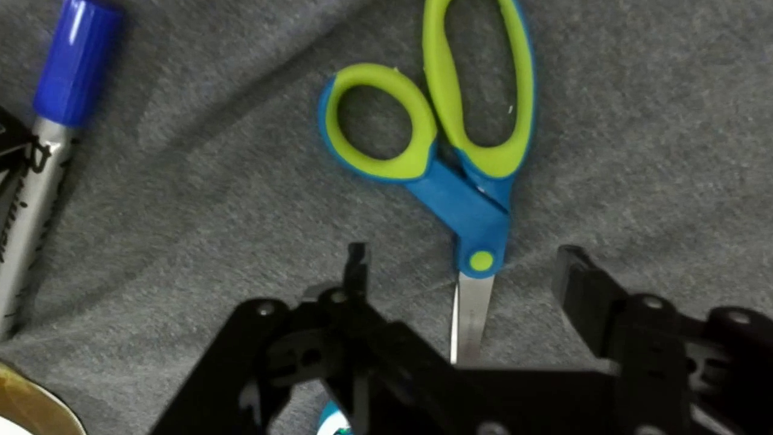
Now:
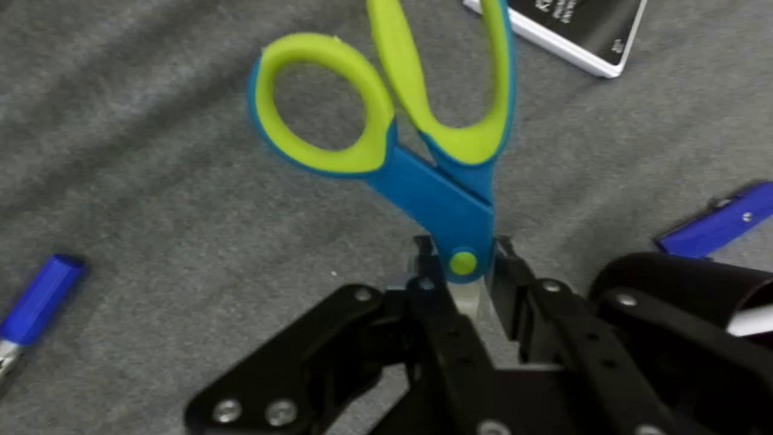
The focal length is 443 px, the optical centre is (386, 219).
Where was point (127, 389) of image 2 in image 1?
[208, 199]
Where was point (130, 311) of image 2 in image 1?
[195, 88]
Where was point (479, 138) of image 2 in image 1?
moved
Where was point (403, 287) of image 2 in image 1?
on the gripper
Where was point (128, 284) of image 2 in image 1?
[186, 45]
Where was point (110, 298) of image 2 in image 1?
[165, 67]
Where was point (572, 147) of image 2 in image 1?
out of view
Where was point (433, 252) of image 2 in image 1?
on the gripper
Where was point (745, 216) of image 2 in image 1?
out of view
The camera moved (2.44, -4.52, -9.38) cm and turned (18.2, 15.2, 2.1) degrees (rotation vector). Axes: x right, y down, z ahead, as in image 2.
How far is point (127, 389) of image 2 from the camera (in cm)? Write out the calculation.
In image 1: (208, 199)
Lens distortion: small
With the camera's turn undone = (208, 199) rotated by (-18.2, -15.2, -2.1) degrees = (40, 363)
Shift in x = 40 - 127 = -87 px
Pixels from centre = 40 - 386 = -346 px
Depth = (focal length · move right - pixels from centre · move ahead) / shift = (443 · 2.44 - (-346) · (-9.38)) / (-87) = (1080.92 - 3245.48) / (-87) = -2164.56 / (-87) = 24.9 cm
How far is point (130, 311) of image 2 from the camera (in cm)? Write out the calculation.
In image 1: (195, 88)
Lens distortion: small
With the camera's turn undone = (195, 88) rotated by (-18.2, -15.2, -2.1) degrees = (43, 234)
Shift in x = 43 - 130 = -87 px
Pixels from centre = 43 - 386 = -343 px
Depth = (focal length · move right - pixels from centre · move ahead) / shift = (443 · 2.44 - (-343) · (-9.38)) / (-87) = (1080.92 - 3217.34) / (-87) = -2136.42 / (-87) = 24.6 cm
